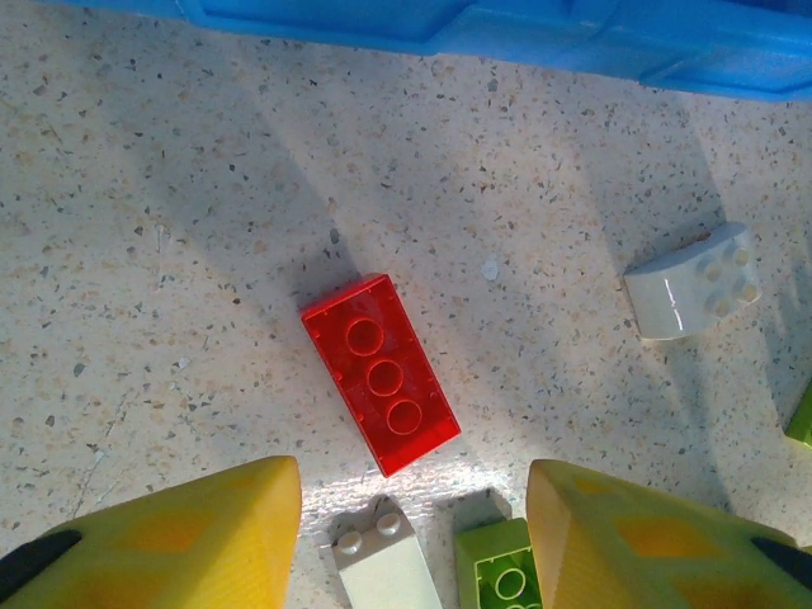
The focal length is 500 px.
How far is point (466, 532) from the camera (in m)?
0.21
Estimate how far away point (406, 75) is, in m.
0.18
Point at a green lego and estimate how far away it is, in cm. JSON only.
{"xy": [497, 577], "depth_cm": 19.0}
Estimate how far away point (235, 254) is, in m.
0.17
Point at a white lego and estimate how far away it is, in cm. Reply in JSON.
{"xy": [698, 284], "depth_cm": 20.4}
